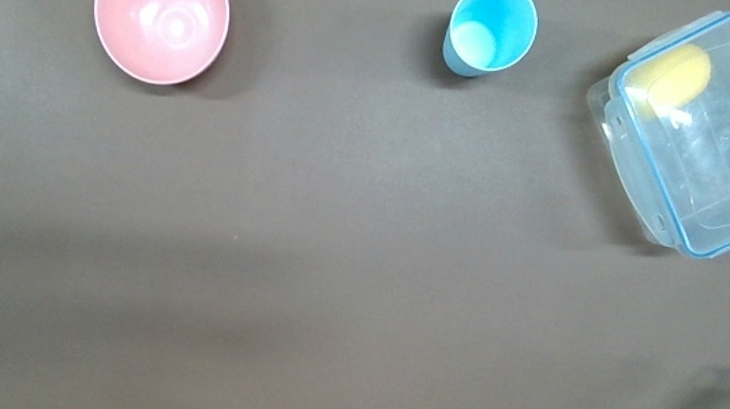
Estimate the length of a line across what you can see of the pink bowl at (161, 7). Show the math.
Real span ≈ 13.3 cm
Edge pixels: (94, 15), (228, 15)
Span in the image = 228 - 94 = 134 px
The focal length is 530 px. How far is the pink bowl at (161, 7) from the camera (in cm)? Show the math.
Depth = focal length × real span / span in the image = 530 × 13.3 / 134 = 52.6 cm
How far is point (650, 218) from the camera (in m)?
0.527
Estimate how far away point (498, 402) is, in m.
0.613
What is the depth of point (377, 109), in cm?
56.3
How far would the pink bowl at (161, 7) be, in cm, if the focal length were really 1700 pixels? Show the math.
Depth = focal length × real span / span in the image = 1700 × 13.3 / 134 = 168.7 cm
